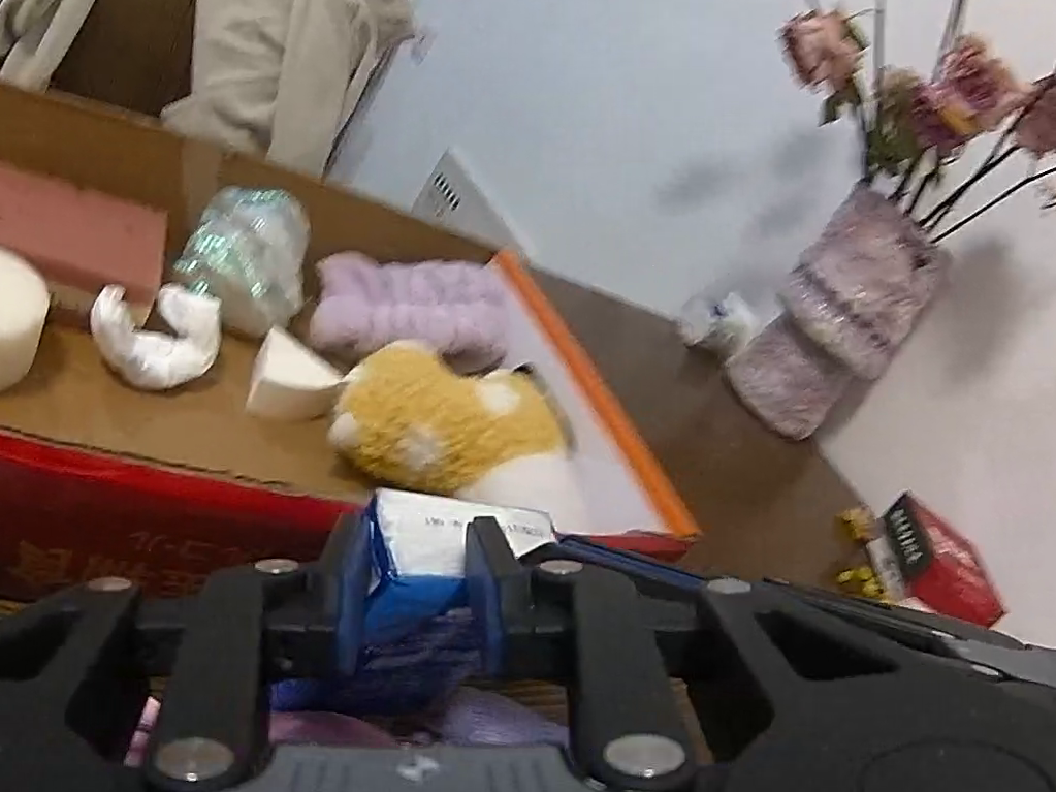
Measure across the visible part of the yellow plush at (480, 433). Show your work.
Real span ≈ 10.0 cm
Edge pixels: (339, 398), (569, 456)
Span in pixels = √((569 - 339)² + (456 - 398)²) = 237 px
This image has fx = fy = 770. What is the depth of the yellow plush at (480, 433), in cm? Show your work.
Distance = focal length × real span / span in pixels = 770 × 10.0 / 237 = 32.5 cm
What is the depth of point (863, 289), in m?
0.608
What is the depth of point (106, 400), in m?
0.288
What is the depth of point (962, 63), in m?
0.464
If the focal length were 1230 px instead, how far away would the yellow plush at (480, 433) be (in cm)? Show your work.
Distance = focal length × real span / span in pixels = 1230 × 10.0 / 237 = 51.9 cm
